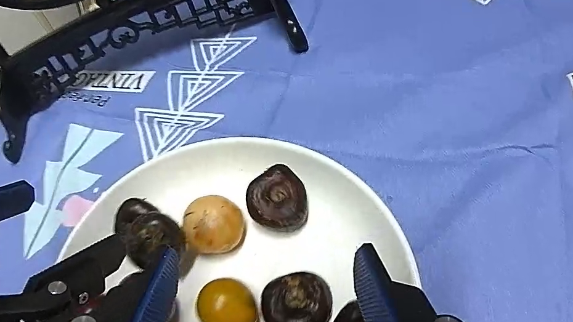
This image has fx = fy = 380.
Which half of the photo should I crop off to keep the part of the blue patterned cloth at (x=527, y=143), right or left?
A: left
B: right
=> A
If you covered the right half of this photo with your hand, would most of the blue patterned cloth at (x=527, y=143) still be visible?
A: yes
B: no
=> B
